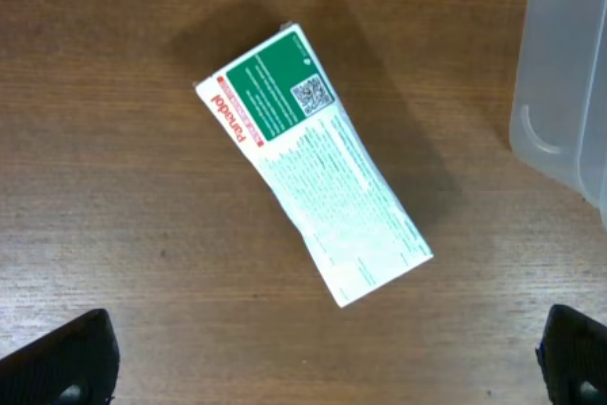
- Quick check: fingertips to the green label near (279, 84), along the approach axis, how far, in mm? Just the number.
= 111
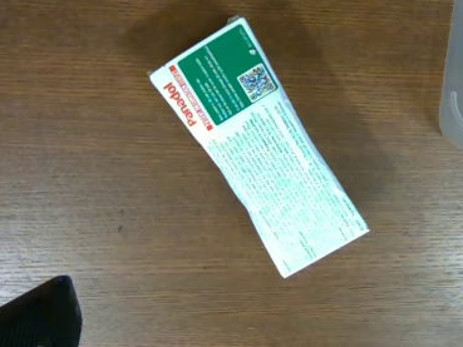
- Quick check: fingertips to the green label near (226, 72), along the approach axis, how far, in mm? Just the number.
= 111
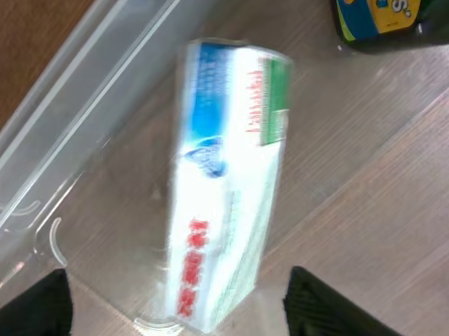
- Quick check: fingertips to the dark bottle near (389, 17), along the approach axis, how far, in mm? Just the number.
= 57
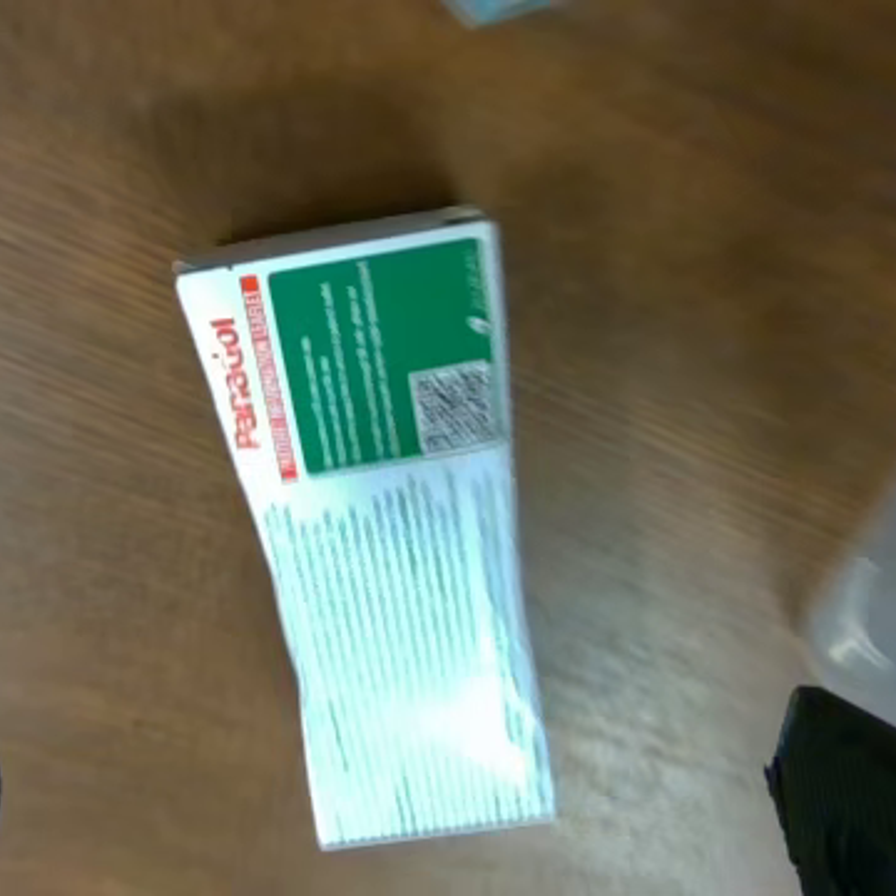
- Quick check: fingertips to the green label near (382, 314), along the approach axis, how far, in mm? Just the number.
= 55
